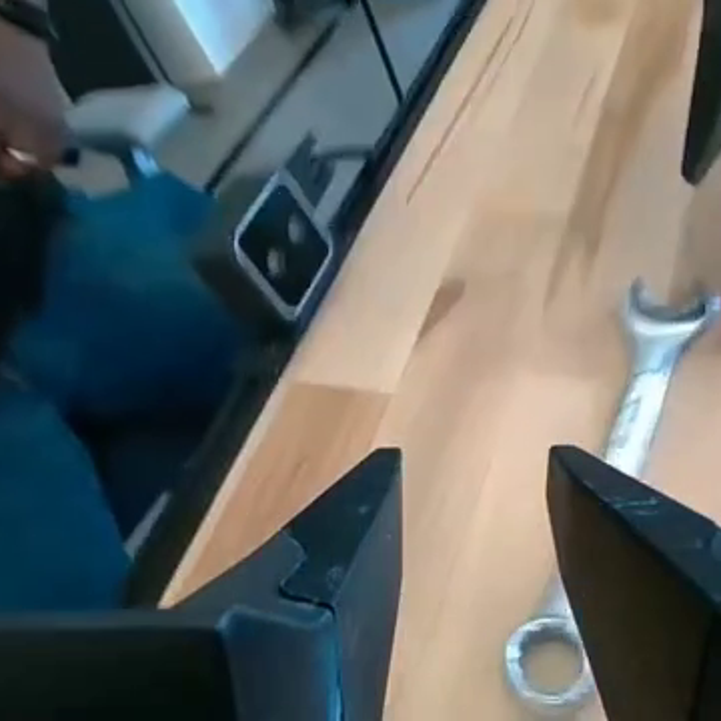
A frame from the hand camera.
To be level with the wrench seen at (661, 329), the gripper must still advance 10.4 centimeters.
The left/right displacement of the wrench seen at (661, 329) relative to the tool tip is 6.8 centimeters to the right.
